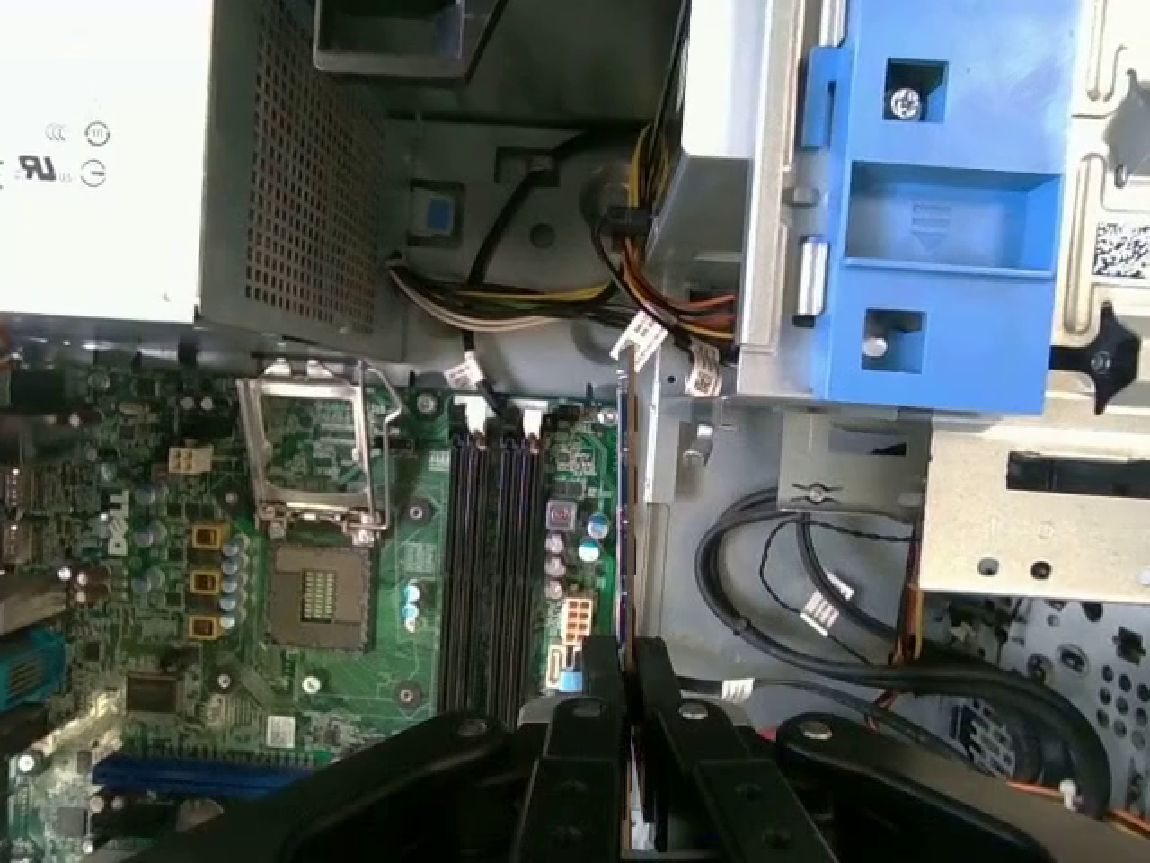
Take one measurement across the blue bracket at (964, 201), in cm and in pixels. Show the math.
Physical span ≈ 4.0 cm
Endpoints: (829, 189), (1060, 210)
Span in pixels = √((1060 - 829)² + (210 - 189)²) = 232 px
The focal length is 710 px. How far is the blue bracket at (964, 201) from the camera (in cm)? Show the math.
Depth = focal length × physical span / span in pixels = 710 × 4.0 / 232 = 12.2 cm
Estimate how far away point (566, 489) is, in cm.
28.0
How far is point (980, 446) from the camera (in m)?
0.134
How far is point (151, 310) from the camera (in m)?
0.138
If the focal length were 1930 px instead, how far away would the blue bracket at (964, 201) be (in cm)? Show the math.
Depth = focal length × physical span / span in pixels = 1930 × 4.0 / 232 = 33.3 cm
